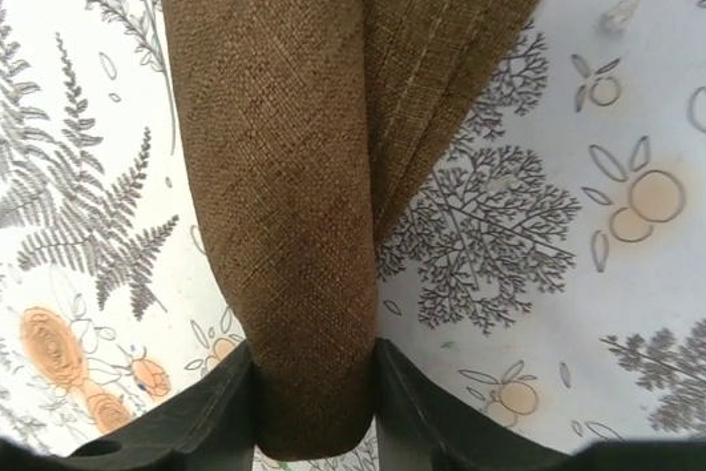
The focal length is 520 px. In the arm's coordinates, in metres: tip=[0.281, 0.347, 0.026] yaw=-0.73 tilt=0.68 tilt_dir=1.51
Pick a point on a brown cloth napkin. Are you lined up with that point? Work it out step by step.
Brown cloth napkin: pixel (329, 75)
Spot straight below the gripper: (317, 351)
Gap right in the picture ≈ 0.012 m
Gap up in the picture ≈ 0.074 m
Picture right, in the arm's axes = (cos(yaw), sin(yaw)) = (cos(-0.73), sin(-0.73)) = (0.745, -0.667)
Picture up, in the arm's axes = (-sin(yaw), cos(yaw)) = (0.667, 0.745)
Move = gap right × picture right + gap up × picture up = 0.012 × (0.745, -0.667) + 0.074 × (0.667, 0.745) = (0.058, 0.047) m
Target = tip + move = (0.281, 0.347) + (0.058, 0.047) = (0.339, 0.394) m
Distance to move = √(0.058² + 0.047²) = 0.075 m
Lined up (within 0.02 m)? 0.075 ≥ 0.02, so no
